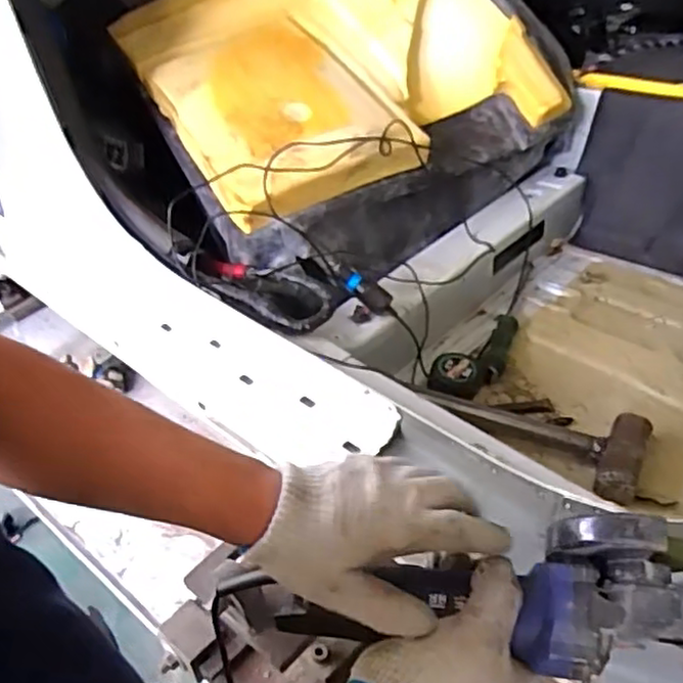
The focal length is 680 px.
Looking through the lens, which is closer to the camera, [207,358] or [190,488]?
[190,488]

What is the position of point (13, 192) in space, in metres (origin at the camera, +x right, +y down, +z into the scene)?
(-0.465, -0.206, 0.977)

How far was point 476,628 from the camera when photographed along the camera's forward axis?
16.37 inches

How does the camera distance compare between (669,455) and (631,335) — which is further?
(631,335)

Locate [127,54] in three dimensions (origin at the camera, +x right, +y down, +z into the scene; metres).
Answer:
(-0.317, -0.412, 1.051)

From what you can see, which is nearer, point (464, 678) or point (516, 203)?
point (464, 678)

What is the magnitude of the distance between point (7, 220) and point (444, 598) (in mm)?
861

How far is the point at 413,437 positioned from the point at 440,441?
0.028 metres

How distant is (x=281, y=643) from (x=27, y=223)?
70.3 centimetres

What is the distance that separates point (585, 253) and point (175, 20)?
704 millimetres

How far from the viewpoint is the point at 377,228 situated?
3.210 ft

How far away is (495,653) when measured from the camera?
16.38 inches

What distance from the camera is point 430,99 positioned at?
1.046 m

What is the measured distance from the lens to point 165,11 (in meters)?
1.081

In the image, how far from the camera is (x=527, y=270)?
107.1 cm

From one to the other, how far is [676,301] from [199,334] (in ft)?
2.147

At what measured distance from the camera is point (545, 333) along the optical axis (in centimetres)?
95.9

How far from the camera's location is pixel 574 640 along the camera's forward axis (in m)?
0.417

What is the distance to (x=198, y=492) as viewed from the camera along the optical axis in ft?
1.430

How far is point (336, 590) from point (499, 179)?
80.5cm

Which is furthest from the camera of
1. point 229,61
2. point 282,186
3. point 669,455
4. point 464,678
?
point 229,61

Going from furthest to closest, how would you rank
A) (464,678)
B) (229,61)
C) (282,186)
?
(229,61) → (282,186) → (464,678)

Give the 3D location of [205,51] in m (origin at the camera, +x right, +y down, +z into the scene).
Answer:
(-0.202, -0.411, 1.050)
